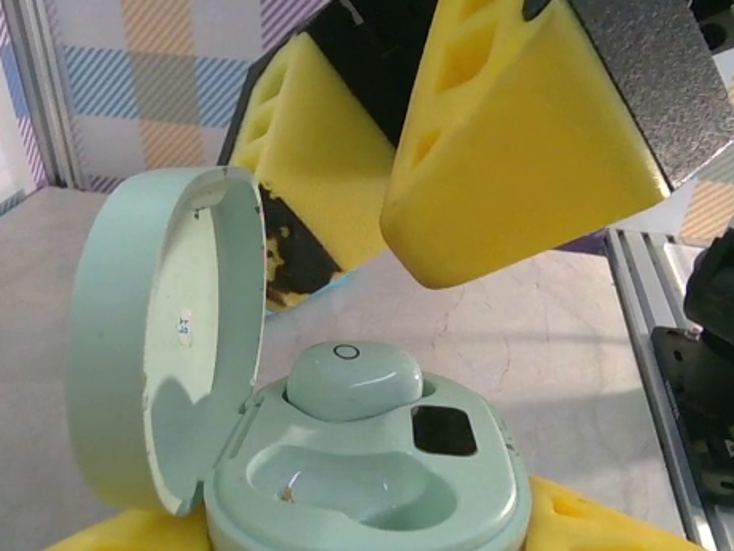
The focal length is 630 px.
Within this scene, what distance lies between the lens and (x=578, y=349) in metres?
0.57

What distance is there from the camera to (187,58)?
770mm

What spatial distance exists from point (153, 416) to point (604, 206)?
0.221 ft

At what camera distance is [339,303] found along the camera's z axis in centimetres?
61.3

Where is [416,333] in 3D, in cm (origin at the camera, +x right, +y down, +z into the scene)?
(4.6, 5.4, 57.8)

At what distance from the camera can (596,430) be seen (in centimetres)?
48.3

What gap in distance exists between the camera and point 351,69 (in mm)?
150

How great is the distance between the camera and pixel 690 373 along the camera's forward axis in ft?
1.66

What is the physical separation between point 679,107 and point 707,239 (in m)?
0.77

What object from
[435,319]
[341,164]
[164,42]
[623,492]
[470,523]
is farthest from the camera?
[164,42]

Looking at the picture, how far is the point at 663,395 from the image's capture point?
518 millimetres

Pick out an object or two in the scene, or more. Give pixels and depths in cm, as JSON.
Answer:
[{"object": "open charging case", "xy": [374, 539], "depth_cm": 6.8}, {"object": "bare socket", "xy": [339, 478], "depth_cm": 8.2}]

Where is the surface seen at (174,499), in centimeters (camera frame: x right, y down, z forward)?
(-2.4, 2.7, 7.6)

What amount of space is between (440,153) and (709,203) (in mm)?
769

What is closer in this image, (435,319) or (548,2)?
(548,2)

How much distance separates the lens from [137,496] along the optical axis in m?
0.07

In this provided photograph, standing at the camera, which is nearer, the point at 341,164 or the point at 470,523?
the point at 470,523

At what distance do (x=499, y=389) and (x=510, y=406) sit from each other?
0.02m
